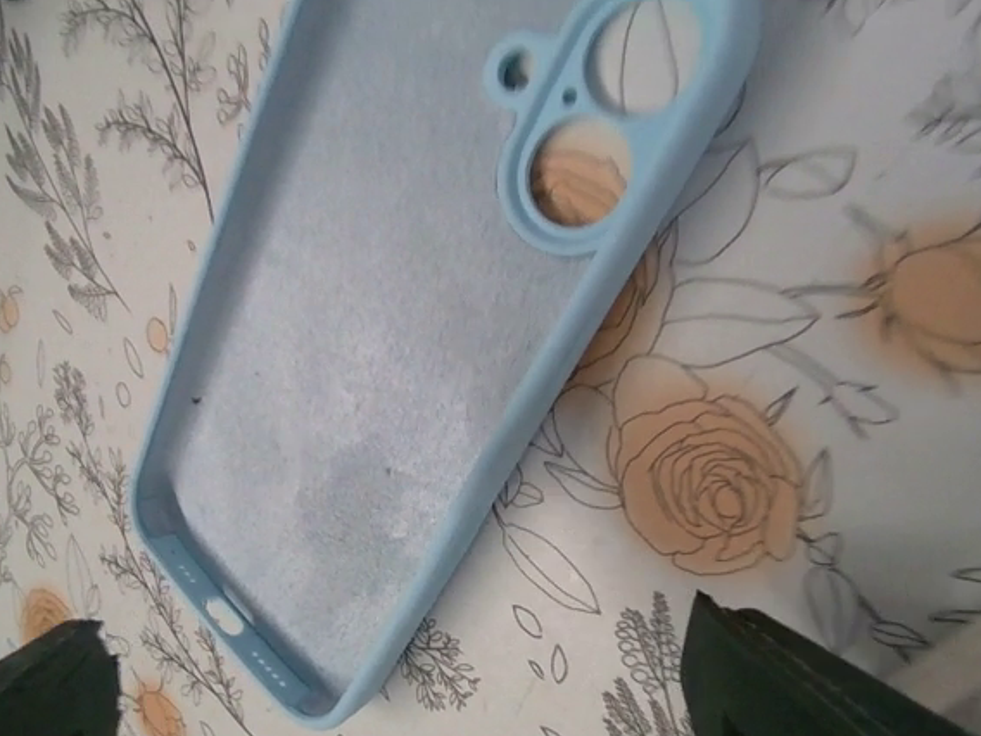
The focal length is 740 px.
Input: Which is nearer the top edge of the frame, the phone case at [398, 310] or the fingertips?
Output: the phone case at [398, 310]
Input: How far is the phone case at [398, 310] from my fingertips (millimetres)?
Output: 65 millimetres
